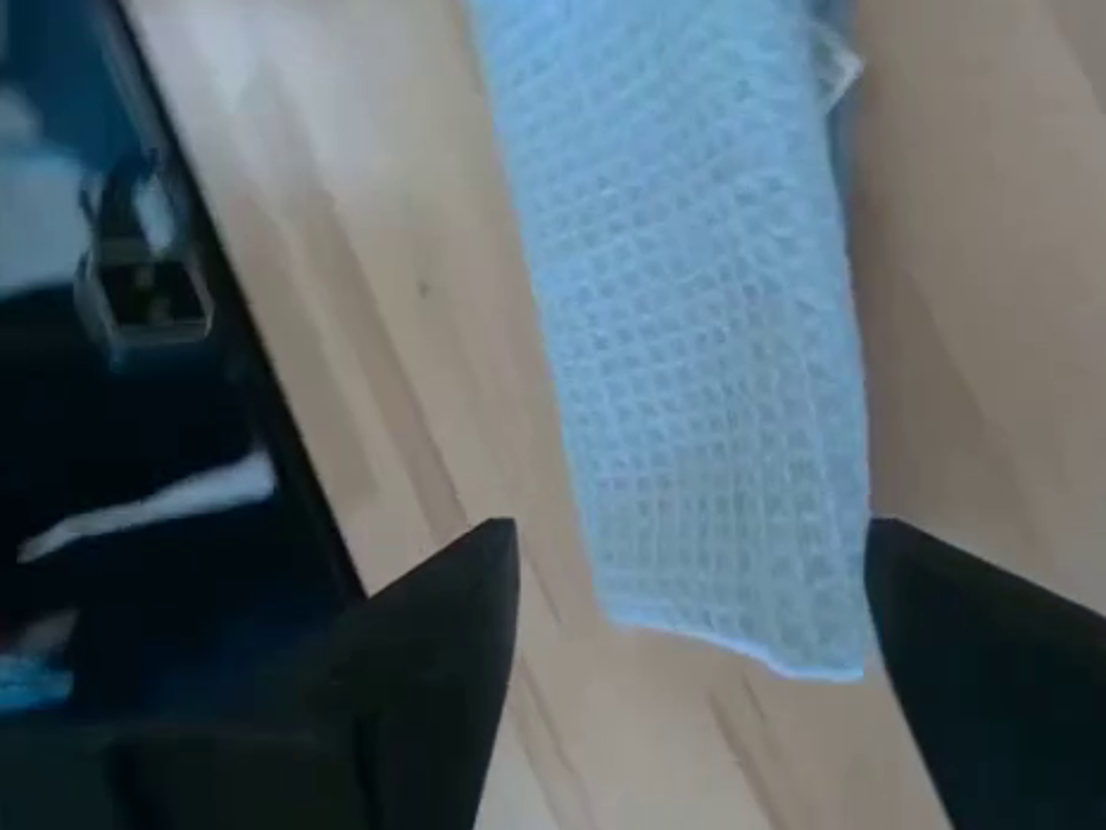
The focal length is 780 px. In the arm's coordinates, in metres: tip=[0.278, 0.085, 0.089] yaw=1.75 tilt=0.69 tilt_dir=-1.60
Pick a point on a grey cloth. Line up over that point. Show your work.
Grey cloth: at (695, 336)
Spot straight below the gripper: (939, 435)
Gap right in the image ≈ -0.051 m
Gap up in the image ≈ 0.022 m
Image right, in the arm's axes = (cos(yaw), sin(yaw)) = (cos(1.75), sin(1.75)) = (-0.178, 0.984)
Image up, in the arm's axes = (-sin(yaw), cos(yaw)) = (-0.984, -0.178)
Move = gap right × image right + gap up × image up = -0.051 × (-0.178, 0.984) + 0.022 × (-0.984, -0.178) = (-0.013, -0.054) m
Goal = tip + move = (0.278, 0.085) + (-0.013, -0.054) = (0.265, 0.031) m
Length of the move = √((-0.013)² + (-0.054)²) = 0.056 m
Lined up before moving (within 0.02 m)? 0.056 ≥ 0.02, so no
